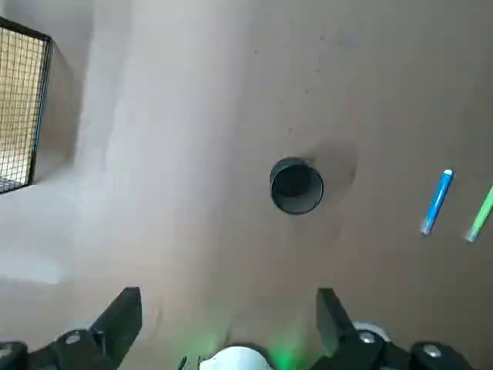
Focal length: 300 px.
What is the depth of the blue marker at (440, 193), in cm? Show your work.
Actual span ≈ 13.9 cm
Opposite edges: (424, 234), (450, 169)
Span in the image = √((450 − 424)² + (234 − 169)²) = 70 px
Distance = focal length × actual span / span in the image = 300 × 13.9 / 70 = 59.6 cm
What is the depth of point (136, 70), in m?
0.56
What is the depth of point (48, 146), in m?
0.60
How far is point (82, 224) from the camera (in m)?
0.64
